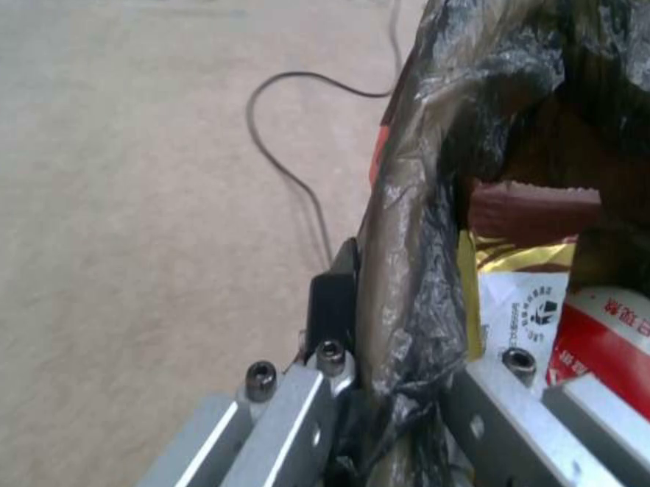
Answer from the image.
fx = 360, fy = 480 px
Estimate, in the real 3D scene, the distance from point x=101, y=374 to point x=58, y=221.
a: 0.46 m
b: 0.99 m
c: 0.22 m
c
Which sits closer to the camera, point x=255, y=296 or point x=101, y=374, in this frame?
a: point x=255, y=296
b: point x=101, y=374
b
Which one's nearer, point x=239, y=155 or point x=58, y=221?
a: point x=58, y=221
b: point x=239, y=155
a
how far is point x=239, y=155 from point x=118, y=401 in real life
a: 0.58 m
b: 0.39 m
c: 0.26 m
b
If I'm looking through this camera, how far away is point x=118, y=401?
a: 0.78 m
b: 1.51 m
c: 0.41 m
c
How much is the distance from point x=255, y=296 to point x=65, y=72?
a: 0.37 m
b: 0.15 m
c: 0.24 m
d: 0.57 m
d
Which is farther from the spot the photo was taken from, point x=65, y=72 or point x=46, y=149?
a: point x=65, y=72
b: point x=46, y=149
a
